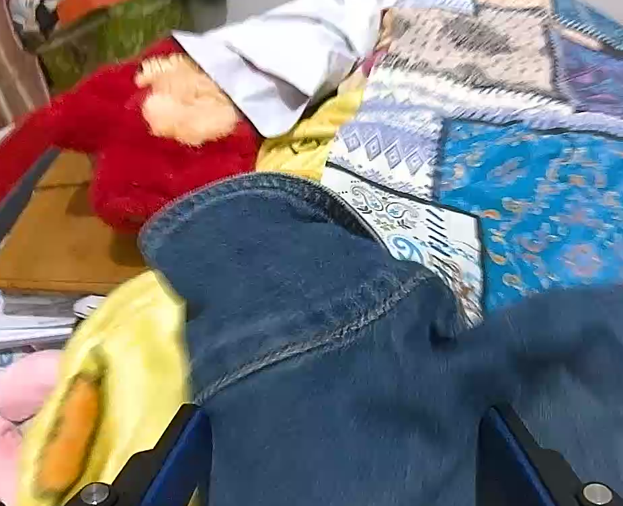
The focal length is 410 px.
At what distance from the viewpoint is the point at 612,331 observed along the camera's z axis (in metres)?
0.136

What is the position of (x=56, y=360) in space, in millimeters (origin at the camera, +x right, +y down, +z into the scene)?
(-268, 102, 359)

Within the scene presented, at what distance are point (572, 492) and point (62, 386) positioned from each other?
214mm

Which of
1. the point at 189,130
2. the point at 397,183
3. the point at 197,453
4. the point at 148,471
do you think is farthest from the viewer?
the point at 189,130

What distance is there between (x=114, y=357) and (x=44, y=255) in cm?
31.5

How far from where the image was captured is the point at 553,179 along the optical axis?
0.304 m

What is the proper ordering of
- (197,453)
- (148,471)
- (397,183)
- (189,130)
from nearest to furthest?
(148,471) → (197,453) → (397,183) → (189,130)

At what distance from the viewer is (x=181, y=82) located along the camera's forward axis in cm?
40.0

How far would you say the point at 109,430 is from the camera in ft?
0.515

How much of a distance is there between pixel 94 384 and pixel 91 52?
4.396ft

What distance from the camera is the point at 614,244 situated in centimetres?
26.4

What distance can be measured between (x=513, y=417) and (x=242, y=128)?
0.383 metres

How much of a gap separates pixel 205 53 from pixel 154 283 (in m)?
0.324

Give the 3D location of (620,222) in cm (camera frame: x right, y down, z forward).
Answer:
(25.3, -3.3, 27.1)

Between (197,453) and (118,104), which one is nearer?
(197,453)

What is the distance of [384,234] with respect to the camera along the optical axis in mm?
244

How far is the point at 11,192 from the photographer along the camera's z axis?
26.59 inches

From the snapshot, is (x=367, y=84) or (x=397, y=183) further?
(x=367, y=84)

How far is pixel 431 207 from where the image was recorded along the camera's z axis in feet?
0.944

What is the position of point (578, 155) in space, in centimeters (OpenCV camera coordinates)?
(23.4, -9.4, 30.5)

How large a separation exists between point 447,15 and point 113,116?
0.472 metres

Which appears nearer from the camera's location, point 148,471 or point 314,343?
point 148,471

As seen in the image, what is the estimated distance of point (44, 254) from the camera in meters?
0.409
